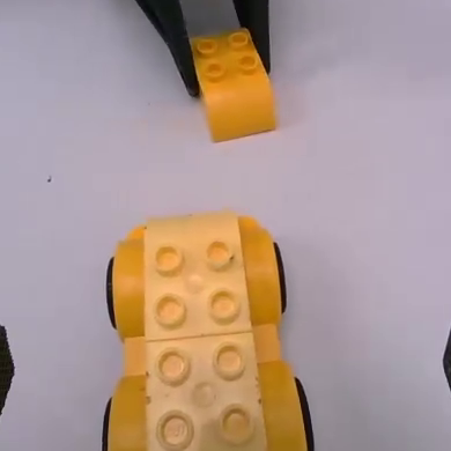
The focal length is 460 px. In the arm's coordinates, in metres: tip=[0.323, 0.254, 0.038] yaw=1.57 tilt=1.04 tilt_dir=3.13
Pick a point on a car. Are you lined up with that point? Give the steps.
Car: at (199, 330)
Going straight down, the gripper lands at: (225, 377)
Offset right in the image ≈ -0.007 m
Offset up in the image ≈ 0.013 m
Image right, in the arm's axes = (cos(yaw), sin(yaw)) = (cos(1.57), sin(1.57)) = (0.001, 1.000)
Image up, in the arm's axes = (-sin(yaw), cos(yaw)) = (-1.000, 0.001)
Move = offset right × image right + offset up × image up = -0.007 × (0.001, 1.000) + 0.013 × (-1.000, 0.001) = (-0.013, -0.007) m
Goal = tip + move = (0.323, 0.254) + (-0.013, -0.007) = (0.310, 0.247) m
Length of the move = √((-0.013)² + (-0.007)²) = 0.015 m
Lined up (within 0.02 m)? 0.015 < 0.02, so yes
